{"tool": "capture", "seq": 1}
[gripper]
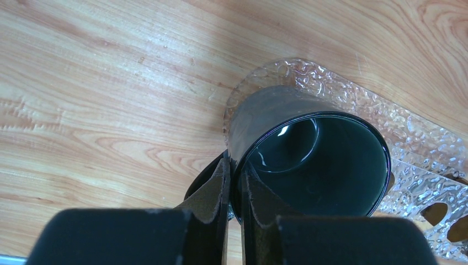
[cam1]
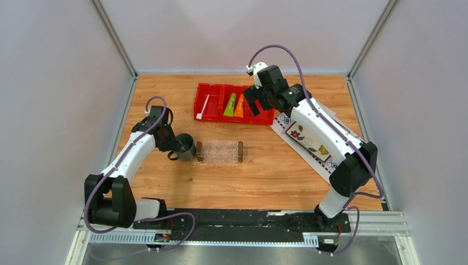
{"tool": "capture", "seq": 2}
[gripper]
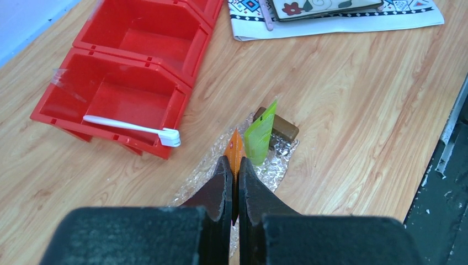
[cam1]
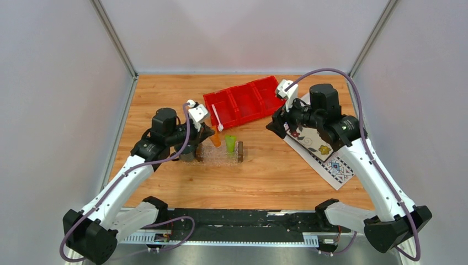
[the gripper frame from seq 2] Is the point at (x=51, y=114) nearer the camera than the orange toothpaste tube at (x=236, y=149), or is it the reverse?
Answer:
the orange toothpaste tube at (x=236, y=149)
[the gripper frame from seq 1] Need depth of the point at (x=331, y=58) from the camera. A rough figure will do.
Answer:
about 8 inches
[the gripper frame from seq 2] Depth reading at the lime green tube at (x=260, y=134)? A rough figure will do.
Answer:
about 9 inches
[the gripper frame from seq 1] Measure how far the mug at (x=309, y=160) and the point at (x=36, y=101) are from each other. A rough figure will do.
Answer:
about 9 inches
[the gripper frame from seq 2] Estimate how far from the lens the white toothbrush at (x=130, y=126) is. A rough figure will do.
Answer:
about 14 inches
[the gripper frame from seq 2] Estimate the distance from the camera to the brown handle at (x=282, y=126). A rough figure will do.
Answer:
about 12 inches
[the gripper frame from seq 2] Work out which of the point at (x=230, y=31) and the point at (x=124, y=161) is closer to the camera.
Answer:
the point at (x=124, y=161)
